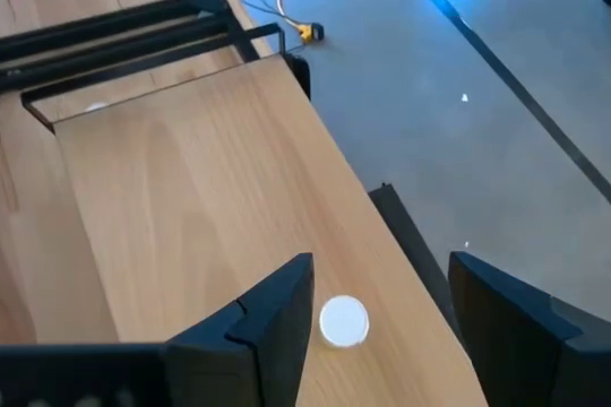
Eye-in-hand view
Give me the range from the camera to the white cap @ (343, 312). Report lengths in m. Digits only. 0.194
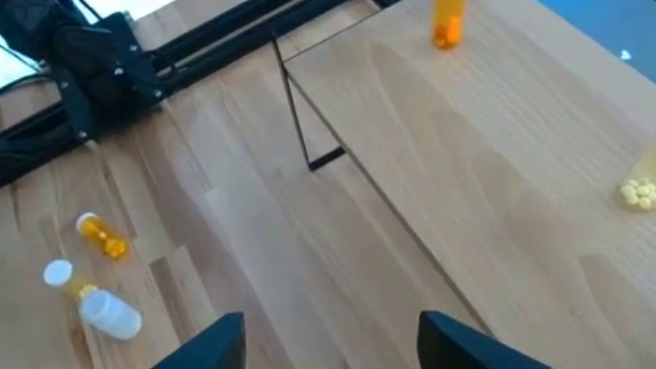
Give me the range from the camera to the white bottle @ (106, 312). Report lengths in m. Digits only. 0.433
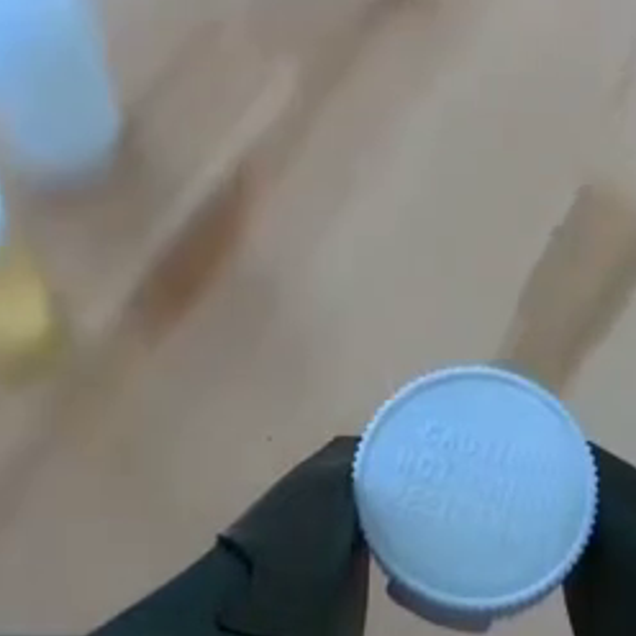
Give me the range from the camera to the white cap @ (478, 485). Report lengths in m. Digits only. 0.088
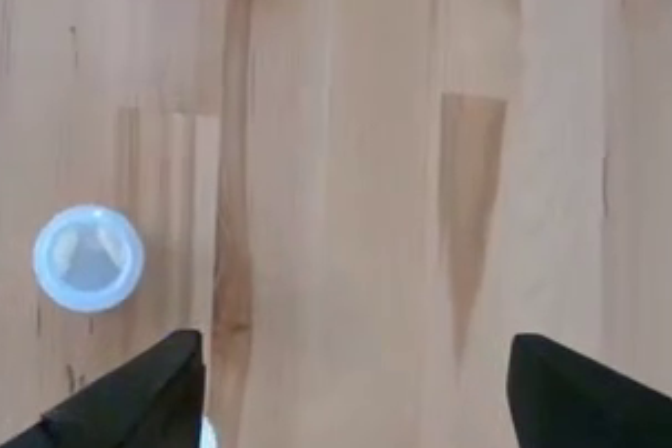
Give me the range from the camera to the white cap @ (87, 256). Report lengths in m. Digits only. 0.207
